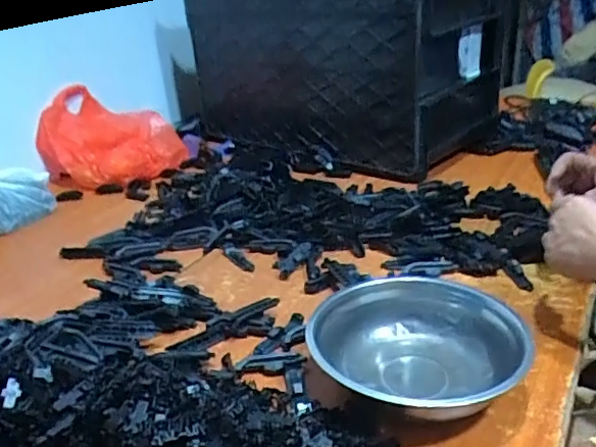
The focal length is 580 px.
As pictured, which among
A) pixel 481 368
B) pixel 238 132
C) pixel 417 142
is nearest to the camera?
pixel 481 368

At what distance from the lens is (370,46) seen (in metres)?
1.060

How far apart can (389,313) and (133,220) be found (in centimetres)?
48.8

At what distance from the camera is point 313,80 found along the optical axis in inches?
47.18

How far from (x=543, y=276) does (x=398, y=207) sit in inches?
10.00

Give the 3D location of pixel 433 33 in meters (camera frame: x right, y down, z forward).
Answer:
(0.263, -0.371, 1.129)

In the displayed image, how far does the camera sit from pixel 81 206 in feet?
3.560

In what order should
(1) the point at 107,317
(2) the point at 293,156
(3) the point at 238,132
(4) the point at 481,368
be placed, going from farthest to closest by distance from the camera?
(3) the point at 238,132 → (2) the point at 293,156 → (1) the point at 107,317 → (4) the point at 481,368

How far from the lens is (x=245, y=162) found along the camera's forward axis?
1.342 meters

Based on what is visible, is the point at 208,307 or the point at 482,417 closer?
the point at 482,417

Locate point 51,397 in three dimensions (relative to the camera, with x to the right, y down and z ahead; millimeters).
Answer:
(-201, 142, 463)

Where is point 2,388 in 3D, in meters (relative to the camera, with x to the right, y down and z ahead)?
(-0.244, 0.136, 0.467)

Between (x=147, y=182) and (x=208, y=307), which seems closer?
(x=208, y=307)

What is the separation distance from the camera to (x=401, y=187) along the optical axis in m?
1.026

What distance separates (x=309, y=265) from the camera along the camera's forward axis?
2.598 feet

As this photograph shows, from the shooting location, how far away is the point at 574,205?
0.615 meters

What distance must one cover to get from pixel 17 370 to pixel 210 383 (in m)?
0.177

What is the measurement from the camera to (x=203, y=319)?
685mm

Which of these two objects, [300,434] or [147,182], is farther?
[147,182]

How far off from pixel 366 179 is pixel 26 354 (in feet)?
2.307

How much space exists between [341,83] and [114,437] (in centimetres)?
89.5

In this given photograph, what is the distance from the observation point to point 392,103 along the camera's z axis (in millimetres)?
1156

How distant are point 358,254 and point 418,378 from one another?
27.1 cm
